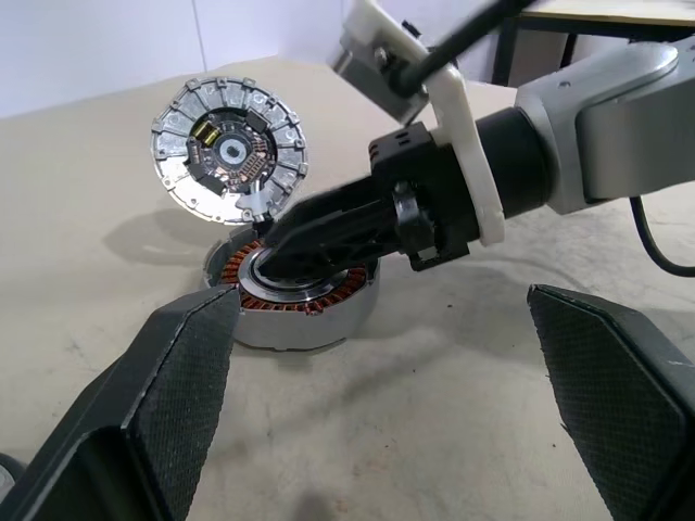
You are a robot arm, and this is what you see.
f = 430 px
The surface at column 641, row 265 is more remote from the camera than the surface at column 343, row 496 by 11.0 cm.
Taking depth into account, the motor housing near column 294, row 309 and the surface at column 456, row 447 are 8.9 cm apart.
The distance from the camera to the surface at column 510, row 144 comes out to 16.9 cm.
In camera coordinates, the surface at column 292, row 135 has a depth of 25.8 cm.
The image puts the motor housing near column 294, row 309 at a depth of 19.8 cm.
